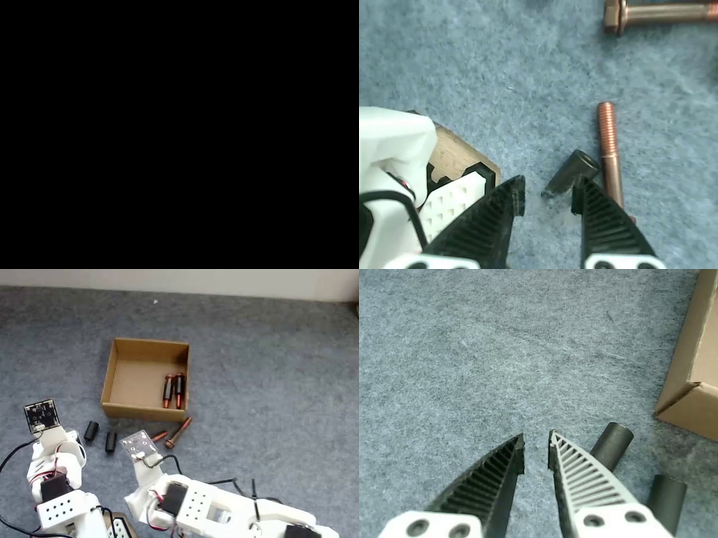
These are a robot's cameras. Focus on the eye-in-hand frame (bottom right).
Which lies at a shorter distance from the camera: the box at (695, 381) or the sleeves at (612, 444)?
Between the box at (695, 381) and the sleeves at (612, 444), the one that comes first in depth is the box.
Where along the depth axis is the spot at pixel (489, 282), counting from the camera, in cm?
The depth of the spot at pixel (489, 282) is 23.2 centimetres.
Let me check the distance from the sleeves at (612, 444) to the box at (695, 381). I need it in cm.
Between the sleeves at (612, 444) and the box at (695, 381), the distance is 5.6 centimetres.
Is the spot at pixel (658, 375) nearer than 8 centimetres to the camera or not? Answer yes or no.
No
